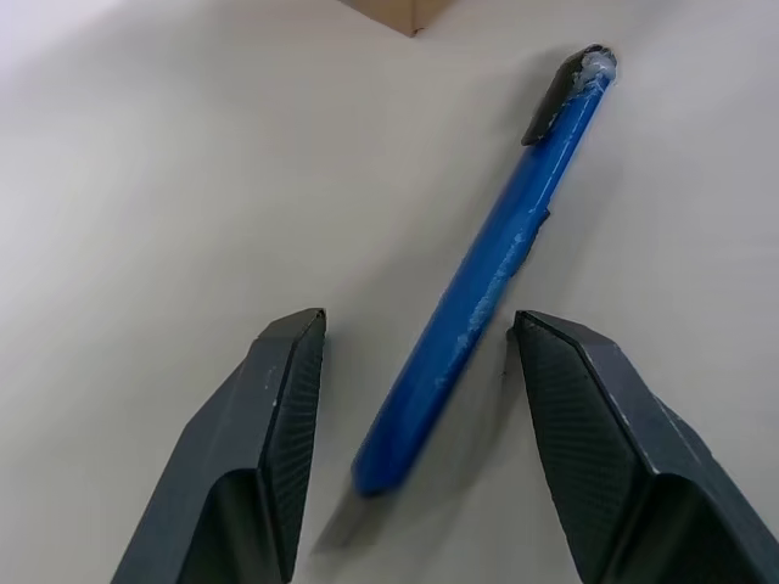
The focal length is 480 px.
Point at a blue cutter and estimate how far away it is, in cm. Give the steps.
Pixel: (487, 274)
Endpoints: (463, 260), (506, 283)
Size in the image = sqrt((506 - 463)^2 + (283 - 260)^2) = 49 px
Physical size ≈ 1.1 cm
Distance from the camera = focal length * physical size / size in the image = 480 * 1.1 / 49 = 10.8 cm
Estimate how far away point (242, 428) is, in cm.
6.3
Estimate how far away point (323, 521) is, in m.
0.09
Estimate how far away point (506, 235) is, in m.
0.11
